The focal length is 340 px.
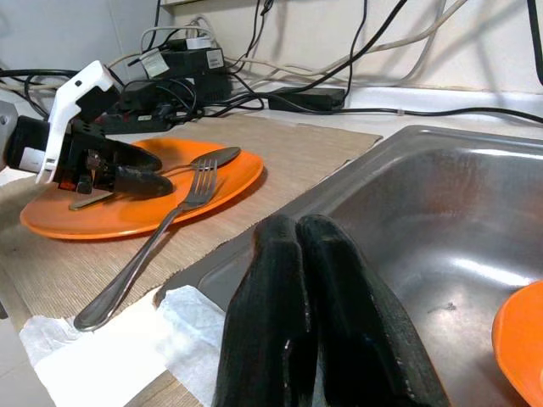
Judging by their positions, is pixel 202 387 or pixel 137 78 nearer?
pixel 202 387

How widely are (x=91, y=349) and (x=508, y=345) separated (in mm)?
354

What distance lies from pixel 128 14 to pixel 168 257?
2.510ft

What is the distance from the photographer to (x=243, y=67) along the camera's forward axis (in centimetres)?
74.0

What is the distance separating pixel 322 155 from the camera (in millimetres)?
421

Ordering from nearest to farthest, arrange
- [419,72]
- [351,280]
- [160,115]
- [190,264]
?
1. [351,280]
2. [190,264]
3. [419,72]
4. [160,115]

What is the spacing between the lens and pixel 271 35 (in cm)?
66.6

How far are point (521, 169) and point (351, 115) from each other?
256 mm

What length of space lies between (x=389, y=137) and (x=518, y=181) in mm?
155

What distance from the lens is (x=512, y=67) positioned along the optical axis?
0.441 metres

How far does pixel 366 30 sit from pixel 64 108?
17.76 inches

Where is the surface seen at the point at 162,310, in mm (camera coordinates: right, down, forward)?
(-63, 66, 198)

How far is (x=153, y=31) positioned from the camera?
0.825 meters

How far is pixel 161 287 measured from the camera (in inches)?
8.54

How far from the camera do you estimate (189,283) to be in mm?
219

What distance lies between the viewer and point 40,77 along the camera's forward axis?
0.718 meters

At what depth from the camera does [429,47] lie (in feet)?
1.612

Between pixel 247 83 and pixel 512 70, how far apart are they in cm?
48.5

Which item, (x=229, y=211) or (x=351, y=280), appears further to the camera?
(x=229, y=211)

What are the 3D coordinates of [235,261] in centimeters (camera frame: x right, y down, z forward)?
(-2.5, 4.4, 23.9)

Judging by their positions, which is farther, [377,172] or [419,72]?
[419,72]

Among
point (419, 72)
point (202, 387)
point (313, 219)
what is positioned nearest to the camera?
point (313, 219)

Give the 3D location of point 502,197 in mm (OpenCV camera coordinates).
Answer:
(280, -2, 404)
